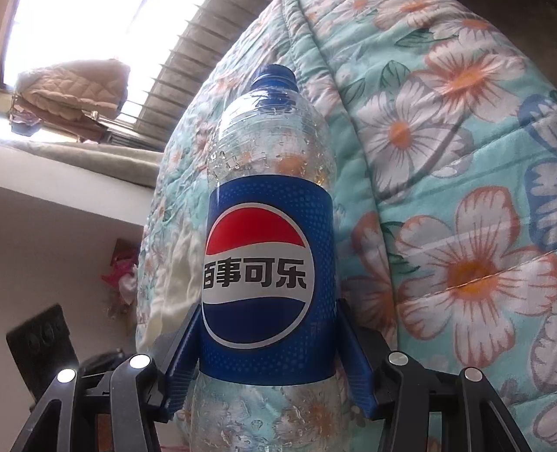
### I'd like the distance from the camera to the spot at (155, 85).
Approximately 193.4 centimetres.

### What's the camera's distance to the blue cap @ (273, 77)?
Approximately 14.5 centimetres.

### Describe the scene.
A black gripper is around a clear plastic Pepsi bottle with a blue cap and a blue label with Chinese writing. Beneath it is a light blue-green fabric with large flowers. A bright area and a slatted surface are in the background at the upper left.

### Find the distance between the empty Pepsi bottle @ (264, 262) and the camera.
Approximately 9.6 centimetres.

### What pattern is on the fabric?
Large flowers and leaves

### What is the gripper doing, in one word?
Grasping

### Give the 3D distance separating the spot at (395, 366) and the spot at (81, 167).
Approximately 166.5 centimetres.

